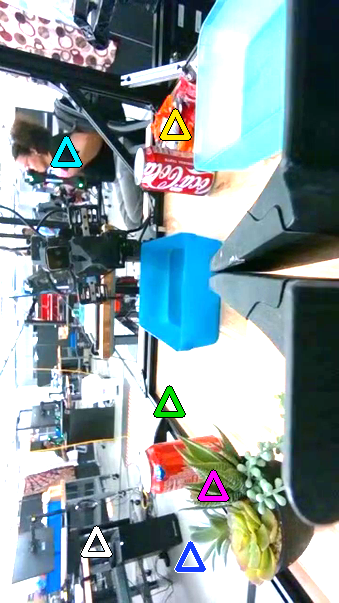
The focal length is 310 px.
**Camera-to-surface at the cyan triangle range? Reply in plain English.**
1.74 m or so.

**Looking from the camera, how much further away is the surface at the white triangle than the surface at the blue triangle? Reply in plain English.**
The surface at the white triangle sits 0.92 m further back.

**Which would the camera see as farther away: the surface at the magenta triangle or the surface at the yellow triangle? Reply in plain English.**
The surface at the yellow triangle, I'd say.

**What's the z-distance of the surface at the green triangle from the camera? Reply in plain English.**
Looks like 0.70 m.

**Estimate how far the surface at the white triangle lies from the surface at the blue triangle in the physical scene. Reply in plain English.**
~1.53 m

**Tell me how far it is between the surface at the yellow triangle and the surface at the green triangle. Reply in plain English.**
0.59 m or so.

